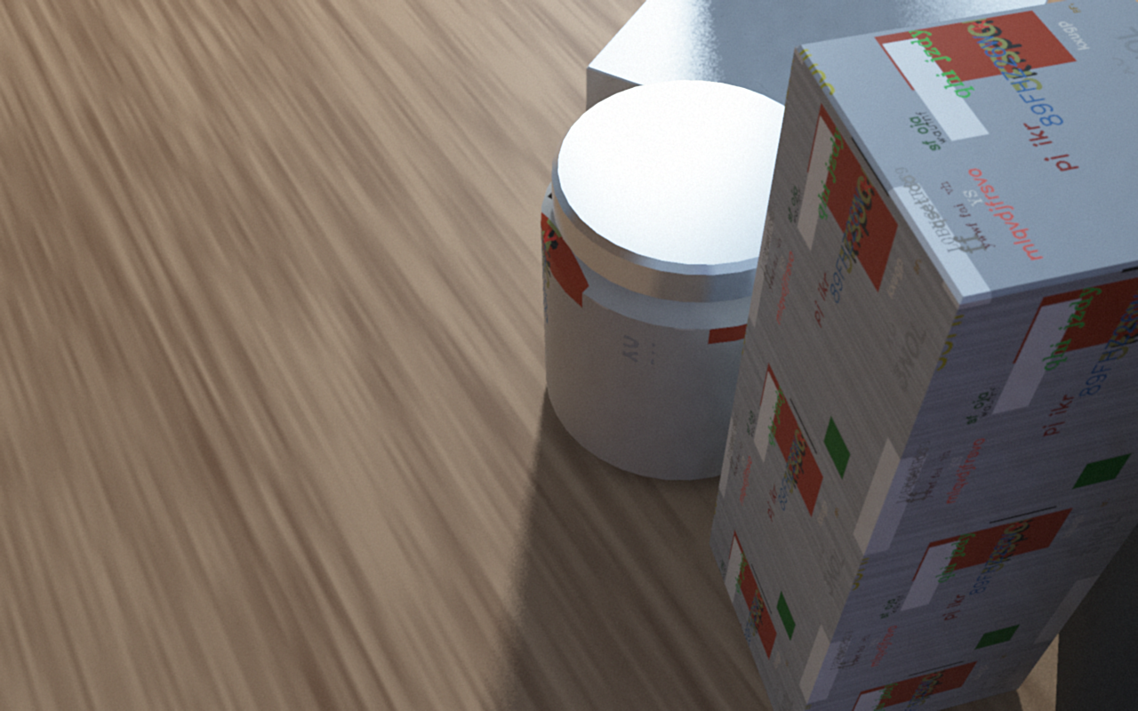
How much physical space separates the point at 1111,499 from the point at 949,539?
38 mm

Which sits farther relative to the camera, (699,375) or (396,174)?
(396,174)

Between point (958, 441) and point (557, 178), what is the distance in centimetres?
15.3

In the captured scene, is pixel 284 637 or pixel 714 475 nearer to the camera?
pixel 284 637

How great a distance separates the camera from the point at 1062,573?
0.277m

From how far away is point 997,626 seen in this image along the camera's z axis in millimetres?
293

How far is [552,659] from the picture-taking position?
345mm

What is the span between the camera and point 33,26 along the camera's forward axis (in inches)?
21.62

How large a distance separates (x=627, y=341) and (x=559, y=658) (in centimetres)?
9.7

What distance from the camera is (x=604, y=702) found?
13.24 inches

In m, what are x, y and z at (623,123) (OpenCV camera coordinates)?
(0.016, -0.069, 0.344)

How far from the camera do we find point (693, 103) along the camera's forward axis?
35.0 centimetres

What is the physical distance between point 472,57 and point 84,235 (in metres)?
0.188

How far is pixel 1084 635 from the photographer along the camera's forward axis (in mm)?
323

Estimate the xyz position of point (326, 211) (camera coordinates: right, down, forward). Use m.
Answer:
(-0.098, -0.058, 0.468)

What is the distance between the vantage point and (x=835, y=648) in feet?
0.906

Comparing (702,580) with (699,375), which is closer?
(699,375)

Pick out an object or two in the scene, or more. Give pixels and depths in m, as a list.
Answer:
- jar (655, 270): 0.309 m
